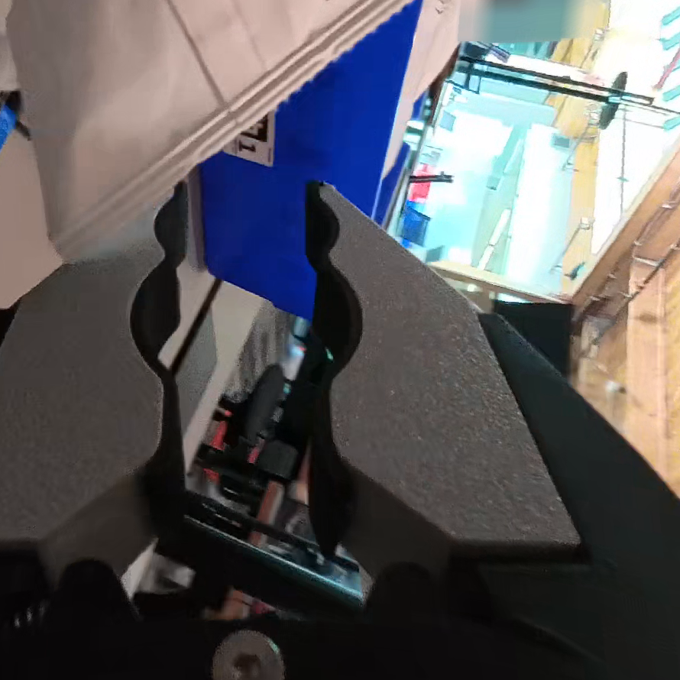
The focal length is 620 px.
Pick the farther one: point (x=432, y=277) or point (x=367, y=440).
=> point (x=432, y=277)
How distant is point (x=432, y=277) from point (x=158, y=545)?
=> 0.709 meters
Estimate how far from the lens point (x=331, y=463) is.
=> 0.076 meters
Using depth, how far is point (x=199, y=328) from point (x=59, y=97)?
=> 0.359 meters
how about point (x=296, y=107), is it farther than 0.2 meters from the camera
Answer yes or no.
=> yes
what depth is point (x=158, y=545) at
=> 0.730 meters
